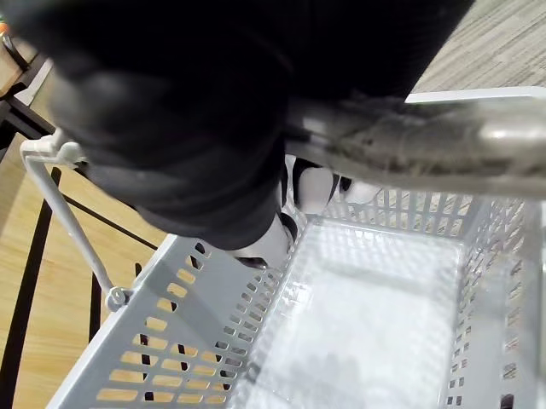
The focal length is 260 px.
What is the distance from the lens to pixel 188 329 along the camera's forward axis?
241 millimetres

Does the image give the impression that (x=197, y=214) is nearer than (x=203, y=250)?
Yes

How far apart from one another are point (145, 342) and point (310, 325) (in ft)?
0.605

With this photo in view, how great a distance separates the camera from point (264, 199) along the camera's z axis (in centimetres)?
6.9

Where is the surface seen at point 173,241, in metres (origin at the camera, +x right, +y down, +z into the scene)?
(-0.078, 0.023, 0.217)

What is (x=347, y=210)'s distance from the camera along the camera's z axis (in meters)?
0.343

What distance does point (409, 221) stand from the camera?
308 millimetres

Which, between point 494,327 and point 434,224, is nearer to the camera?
point 494,327

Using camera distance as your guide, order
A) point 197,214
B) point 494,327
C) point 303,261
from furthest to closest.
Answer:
point 303,261 > point 494,327 > point 197,214

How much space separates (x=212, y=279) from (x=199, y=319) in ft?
0.133

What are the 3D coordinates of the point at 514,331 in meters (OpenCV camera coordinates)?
(0.128, 0.060, 0.130)

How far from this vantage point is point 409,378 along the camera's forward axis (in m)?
0.253

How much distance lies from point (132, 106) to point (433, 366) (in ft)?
1.067

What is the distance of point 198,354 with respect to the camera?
25.4 centimetres

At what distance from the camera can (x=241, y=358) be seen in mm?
308

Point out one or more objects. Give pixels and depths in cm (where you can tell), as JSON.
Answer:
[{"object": "grey slotted plastic basket", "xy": [161, 340], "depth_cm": 21.9}, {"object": "basket handle", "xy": [72, 216]}]

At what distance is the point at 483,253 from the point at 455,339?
8.9 cm

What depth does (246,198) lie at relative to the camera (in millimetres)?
65
